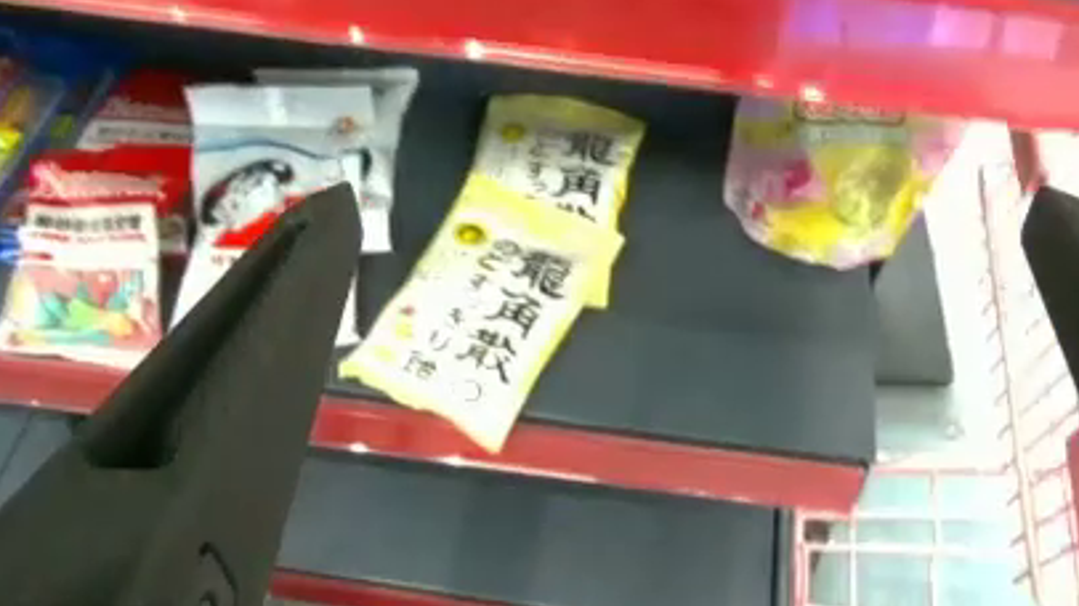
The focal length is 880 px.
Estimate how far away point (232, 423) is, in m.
0.081
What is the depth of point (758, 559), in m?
0.953
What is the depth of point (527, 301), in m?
0.640
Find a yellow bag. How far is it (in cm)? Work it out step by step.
Pixel: (519, 272)
Edge pixels: (419, 408), (545, 205)
Apparent size = sqrt((545 - 419)^2 + (408 - 205)^2) = 239 px
Actual size ≈ 18.1 cm
Depth = focal length * actual size / apparent size = 880 * 18.1 / 239 = 66.6 cm
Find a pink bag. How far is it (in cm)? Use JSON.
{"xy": [841, 179], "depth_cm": 61.5}
